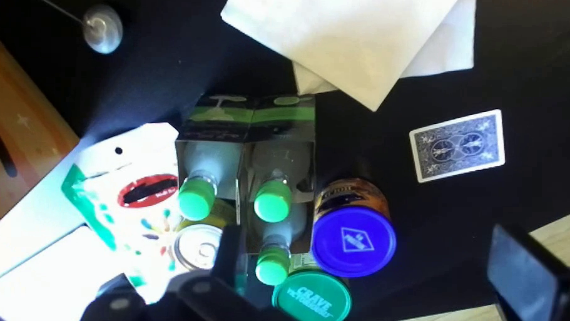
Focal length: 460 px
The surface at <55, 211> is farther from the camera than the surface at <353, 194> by 3 inches.
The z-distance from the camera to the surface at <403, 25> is 16 inches.
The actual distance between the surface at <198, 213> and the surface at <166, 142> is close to 7 inches.
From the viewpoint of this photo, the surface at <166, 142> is 19 inches away.
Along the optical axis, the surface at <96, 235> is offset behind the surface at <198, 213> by 9 inches.
